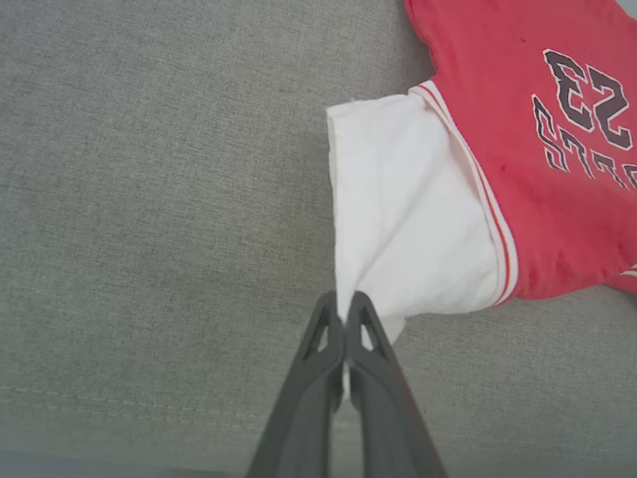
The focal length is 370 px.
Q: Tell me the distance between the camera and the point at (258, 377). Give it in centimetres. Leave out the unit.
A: 18.8
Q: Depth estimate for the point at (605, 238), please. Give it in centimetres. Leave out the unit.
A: 20.3
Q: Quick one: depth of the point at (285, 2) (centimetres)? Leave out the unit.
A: 25.1
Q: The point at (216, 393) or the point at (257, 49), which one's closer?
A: point at (216, 393)
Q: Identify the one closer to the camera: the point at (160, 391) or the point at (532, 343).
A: point at (160, 391)
